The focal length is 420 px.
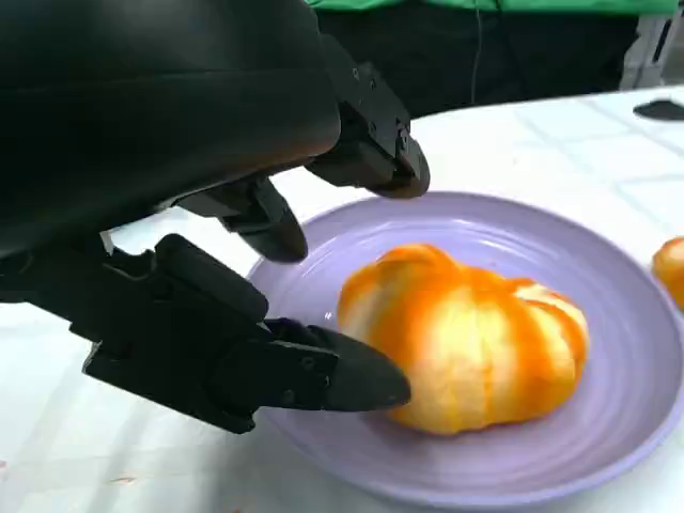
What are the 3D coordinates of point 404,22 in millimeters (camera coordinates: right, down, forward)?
(94, -389, 688)

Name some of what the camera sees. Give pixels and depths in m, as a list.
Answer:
- plate [610,322]: 0.200 m

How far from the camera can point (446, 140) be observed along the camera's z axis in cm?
42.7

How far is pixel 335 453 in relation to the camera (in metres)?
0.152

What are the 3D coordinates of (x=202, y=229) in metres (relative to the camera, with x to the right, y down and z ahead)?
(-0.111, -0.022, 0.323)

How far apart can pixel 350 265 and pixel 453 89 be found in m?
0.613

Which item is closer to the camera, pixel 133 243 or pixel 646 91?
pixel 133 243

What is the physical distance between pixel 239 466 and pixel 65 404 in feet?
0.322

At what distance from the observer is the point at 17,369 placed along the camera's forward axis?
0.220m

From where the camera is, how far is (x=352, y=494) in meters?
0.157

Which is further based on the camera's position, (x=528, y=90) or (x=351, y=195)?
(x=528, y=90)

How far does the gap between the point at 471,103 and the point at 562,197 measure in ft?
1.694

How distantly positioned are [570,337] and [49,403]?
0.773 ft

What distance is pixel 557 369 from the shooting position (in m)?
0.150

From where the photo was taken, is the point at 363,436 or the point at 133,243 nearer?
the point at 363,436

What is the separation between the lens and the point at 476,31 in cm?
70.6

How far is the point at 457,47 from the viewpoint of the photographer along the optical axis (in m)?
0.715

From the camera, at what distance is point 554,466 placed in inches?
5.84
